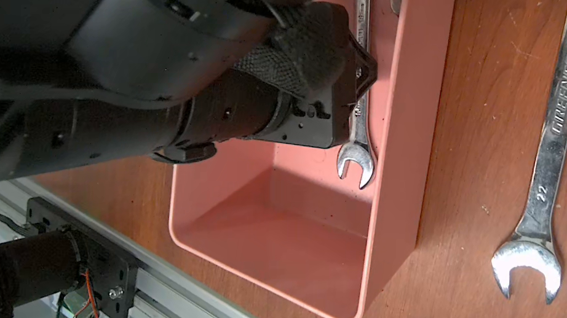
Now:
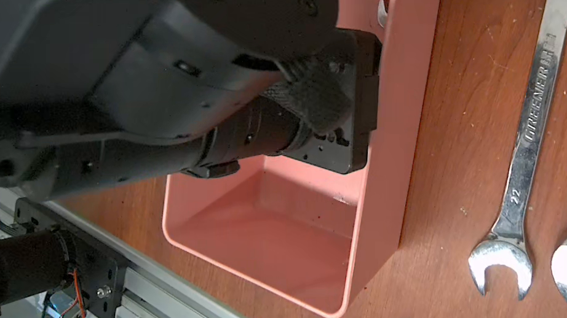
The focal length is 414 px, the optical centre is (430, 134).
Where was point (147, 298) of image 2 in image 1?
[160, 299]
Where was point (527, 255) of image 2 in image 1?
[555, 256]
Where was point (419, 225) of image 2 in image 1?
[437, 224]
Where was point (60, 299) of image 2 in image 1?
[73, 300]
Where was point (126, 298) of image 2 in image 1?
[139, 298]
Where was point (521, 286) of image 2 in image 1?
[549, 289]
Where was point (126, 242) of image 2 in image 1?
[137, 242]
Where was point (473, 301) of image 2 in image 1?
[497, 305]
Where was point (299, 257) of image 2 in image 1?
[312, 259]
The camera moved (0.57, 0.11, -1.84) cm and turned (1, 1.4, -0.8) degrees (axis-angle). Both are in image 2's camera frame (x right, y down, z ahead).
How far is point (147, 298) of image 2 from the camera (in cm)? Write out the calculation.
Same point in image 1: (160, 299)
Lens distortion: small, but non-square pixels can throw off triangulation
Depth ≈ 42.9 cm
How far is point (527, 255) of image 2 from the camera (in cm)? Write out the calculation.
Same point in image 1: (555, 256)
Lens distortion: small, but non-square pixels can throw off triangulation
Depth ≈ 27.4 cm
